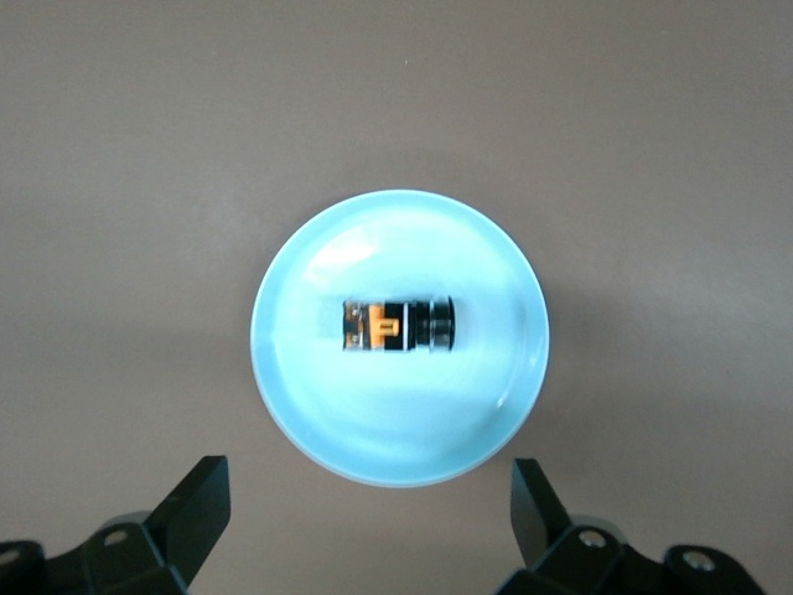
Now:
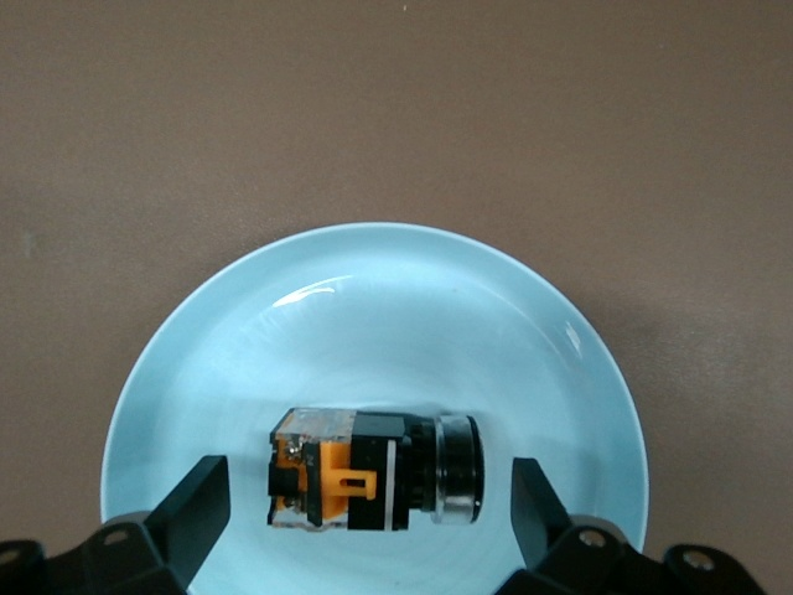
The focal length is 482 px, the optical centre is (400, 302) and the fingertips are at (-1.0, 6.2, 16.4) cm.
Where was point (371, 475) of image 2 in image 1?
[395, 321]
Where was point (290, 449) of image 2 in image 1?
[353, 310]
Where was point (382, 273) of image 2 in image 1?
[397, 219]
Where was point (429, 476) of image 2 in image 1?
[426, 326]
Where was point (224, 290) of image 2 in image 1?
[310, 231]
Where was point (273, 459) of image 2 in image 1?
[344, 316]
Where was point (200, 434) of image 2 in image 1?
[301, 314]
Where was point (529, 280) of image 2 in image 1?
[482, 220]
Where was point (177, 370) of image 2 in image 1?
[287, 279]
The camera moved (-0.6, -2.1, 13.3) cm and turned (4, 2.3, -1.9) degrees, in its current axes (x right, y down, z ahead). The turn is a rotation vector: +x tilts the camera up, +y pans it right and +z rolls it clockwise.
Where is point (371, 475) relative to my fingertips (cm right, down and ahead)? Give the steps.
Same point in image 1: (395, 321)
Lens distortion: small
With the camera's turn undone = (395, 321) rotated by (-4, -2.3, 1.9) degrees = (374, 354)
Disparity in y = 354 - 475 = -121 px
Pixels from centre = 354 - 302 = 52 px
Depth = (focal length × move down - pixels from centre × move ahead) / disparity = (482 × (-2.1) - 52 × 13.3) / (-121) = (-1012.2 - 691.6) / (-121) = -1703.8 / (-121) = 14.1 cm
Right of the camera = (x - centre x) × depth / focal length = (371 - 400) × 14.1 / 482 = -0.8 cm
Down from the camera = (y - centre y) × depth / focal length = (475 - 302) × 14.1 / 482 = 5.1 cm
Offset = (right, down, depth) - fingertips = (-0.8, 5.1, 14.1) - (-1.0, 6.2, 16.4) = (0.2, -1.1, -2.3) cm
If I closed now, would that point be between the fingertips? maybe
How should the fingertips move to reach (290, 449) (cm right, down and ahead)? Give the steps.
Same point in image 1: (353, 310)
Lens distortion: small
With the camera's turn undone = (353, 310) rotated by (-4, -2.3, 1.9) degrees = (332, 342)
Disparity in y = 342 - 449 = -107 px
Pixels from centre = 342 - 302 = 40 px
Depth = (focal length × move down - pixels from centre × move ahead) / disparity = (482 × (-2.1) - 40 × 13.3) / (-107) = (-1012.2 - 532) / (-107) = -1544.2 / (-107) = 14.4 cm
Right of the camera = (x - centre x) × depth / focal length = (290 - 400) × 14.4 / 482 = -3.3 cm
Down from the camera = (y - centre y) × depth / focal length = (449 - 302) × 14.4 / 482 = 4.4 cm
Offset = (right, down, depth) - fingertips = (-3.3, 4.4, 14.4) - (-1.0, 6.2, 16.4) = (-2.3, -1.8, -2.0) cm
If I closed now, would that point be between the fingertips? no
